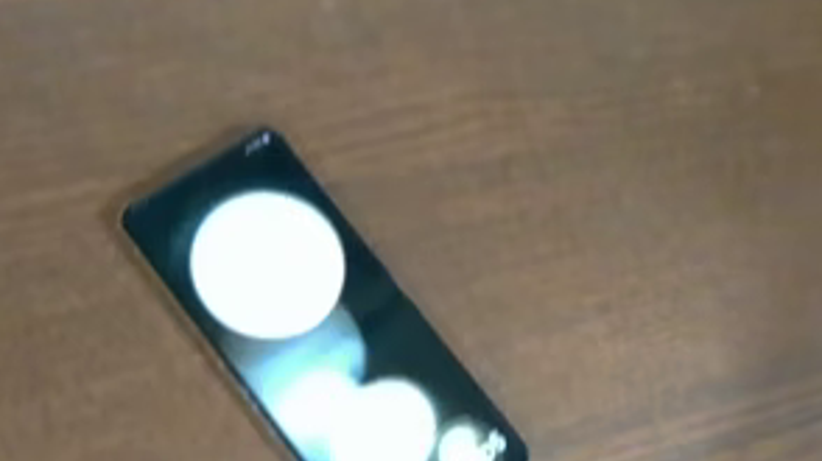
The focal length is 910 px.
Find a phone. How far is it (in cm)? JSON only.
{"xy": [409, 454], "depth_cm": 32.5}
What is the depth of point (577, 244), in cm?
38.2
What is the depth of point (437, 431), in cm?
33.0
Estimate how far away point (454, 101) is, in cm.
39.3
